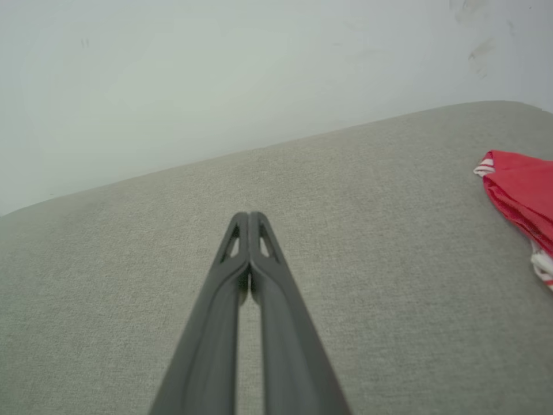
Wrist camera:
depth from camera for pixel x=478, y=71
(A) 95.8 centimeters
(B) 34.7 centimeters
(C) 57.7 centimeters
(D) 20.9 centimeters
C
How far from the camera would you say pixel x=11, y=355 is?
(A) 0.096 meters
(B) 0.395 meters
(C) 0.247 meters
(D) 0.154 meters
C
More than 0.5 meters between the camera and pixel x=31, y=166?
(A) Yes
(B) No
A
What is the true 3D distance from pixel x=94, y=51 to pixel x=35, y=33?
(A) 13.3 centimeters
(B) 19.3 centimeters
A
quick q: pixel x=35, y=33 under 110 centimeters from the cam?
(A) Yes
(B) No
A
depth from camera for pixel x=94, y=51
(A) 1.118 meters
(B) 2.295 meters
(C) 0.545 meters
C
